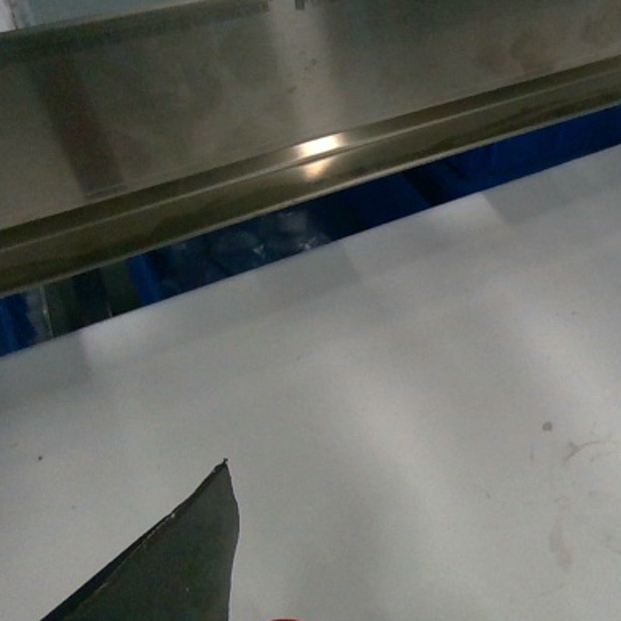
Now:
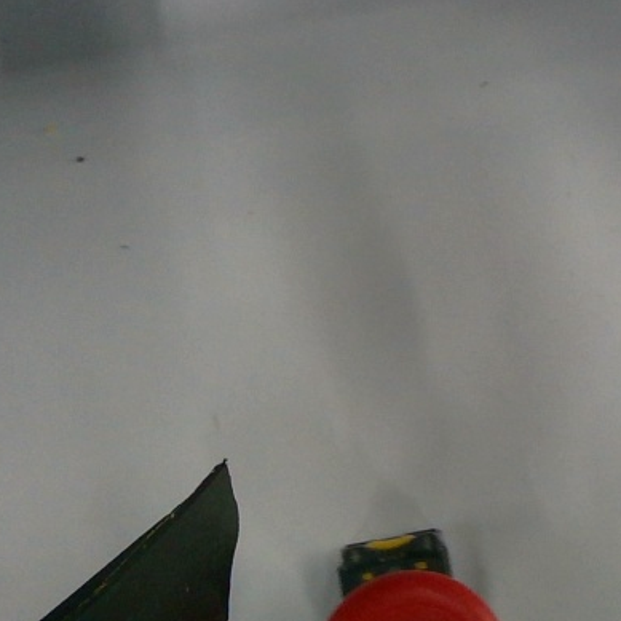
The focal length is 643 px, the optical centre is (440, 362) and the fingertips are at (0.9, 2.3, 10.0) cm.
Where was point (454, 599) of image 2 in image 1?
out of view
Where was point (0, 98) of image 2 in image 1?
out of view
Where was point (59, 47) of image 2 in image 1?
[29, 388]
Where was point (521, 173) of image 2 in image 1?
[332, 402]
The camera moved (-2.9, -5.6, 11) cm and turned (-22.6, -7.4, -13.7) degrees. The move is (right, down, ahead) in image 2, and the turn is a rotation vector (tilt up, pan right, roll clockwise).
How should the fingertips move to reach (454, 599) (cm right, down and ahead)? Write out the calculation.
In image 1: out of view, so can't triangulate
Depth by eye ~ 12.2 cm
Right of the camera = (x - centre x) * depth / focal length = (454 - 440) * 12.2 / 643 = 0.3 cm
Down from the camera = (y - centre y) * depth / focal length = (599 - 362) * 12.2 / 643 = 4.5 cm
From the fingertips = (right, down, depth) - fingertips = (0.3, 4.5, 12.2) - (0.9, 2.3, 10.0) = (-0.6, 2.2, 2.2) cm
Between the fingers? no
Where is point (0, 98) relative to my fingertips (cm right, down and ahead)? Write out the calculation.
In image 1: out of view, so can't triangulate
Depth by eye ~ 21.2 cm
Right of the camera = (x - centre x) * depth / focal length = (0 - 440) * 21.2 / 643 = -14.5 cm
Down from the camera = (y - centre y) * depth / focal length = (98 - 362) * 21.2 / 643 = -8.7 cm
From the fingertips = (right, down, depth) - fingertips = (-14.5, -8.7, 21.2) - (0.9, 2.3, 10.0) = (-15.4, -11.0, 11.2) cm
Between the fingers? no
